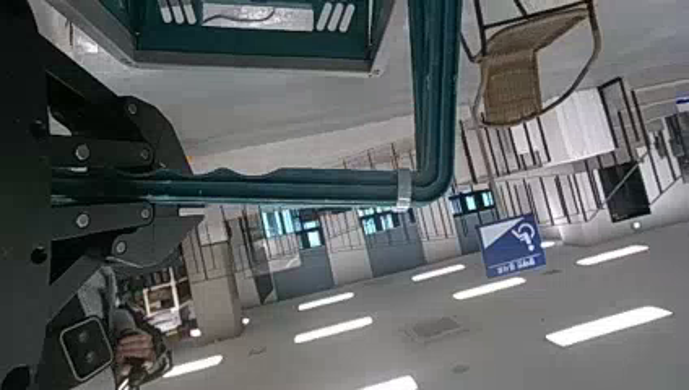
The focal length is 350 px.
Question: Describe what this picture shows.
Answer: An upside-down view of a bright indoor space shows a dark gripper at the left holding a green bar, with a green slotted container, a tan-seated chair, racks and a blue sign in view.

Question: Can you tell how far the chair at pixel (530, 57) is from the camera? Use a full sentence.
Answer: From the lens, the chair at pixel (530, 57) is about 1.87 meters away.

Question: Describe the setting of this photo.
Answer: It is a large, brightly lit indoor space with metal racks and rows of ceiling lights.

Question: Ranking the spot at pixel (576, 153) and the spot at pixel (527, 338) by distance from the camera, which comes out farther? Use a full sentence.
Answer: Of the spot at pixel (576, 153) and the spot at pixel (527, 338), the more distant from the viewpoint is the spot at pixel (576, 153).

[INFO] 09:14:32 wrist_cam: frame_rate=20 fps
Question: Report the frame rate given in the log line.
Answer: 20 fps

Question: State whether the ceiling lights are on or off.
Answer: The ceiling lights are on.

